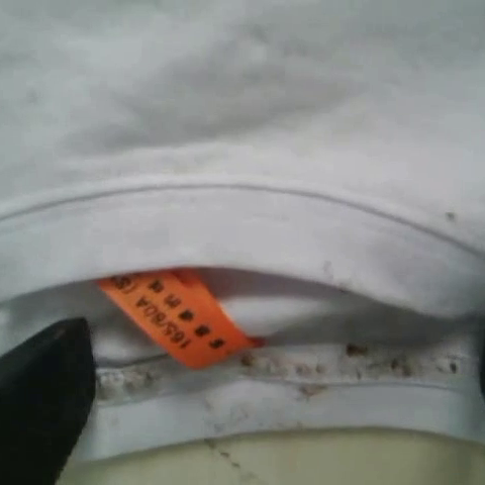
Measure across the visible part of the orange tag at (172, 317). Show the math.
Physical span ≈ 1.7 cm
Endpoints: (153, 338), (204, 286)
Span in the image = √((204 - 153)² + (338 - 286)²) = 73 px
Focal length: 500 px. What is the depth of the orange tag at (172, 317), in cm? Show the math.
Distance from the camera = focal length × physical span / span in the image = 500 × 1.7 / 73 = 11.6 cm
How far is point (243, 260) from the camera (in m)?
0.108
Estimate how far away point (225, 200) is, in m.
0.111
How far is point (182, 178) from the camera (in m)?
0.113
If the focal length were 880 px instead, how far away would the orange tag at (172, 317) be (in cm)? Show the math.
Distance from the camera = focal length × physical span / span in the image = 880 × 1.7 / 73 = 20.5 cm
